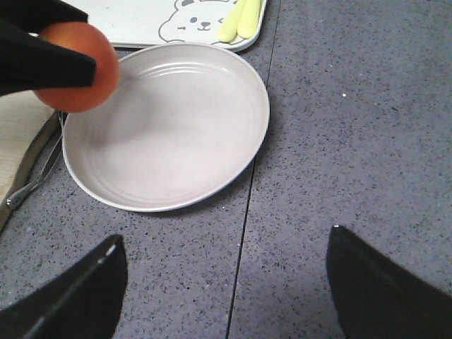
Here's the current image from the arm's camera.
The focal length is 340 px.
Q1. Counting pixel columns from the left edge, does the white tray @ (135, 24) come before the middle column?
1. yes
2. no
A1. 1.

Q2. Would the white tray @ (135, 24) be on the left or right hand side of a person facing the camera head-on?
1. right
2. left
A2. 1.

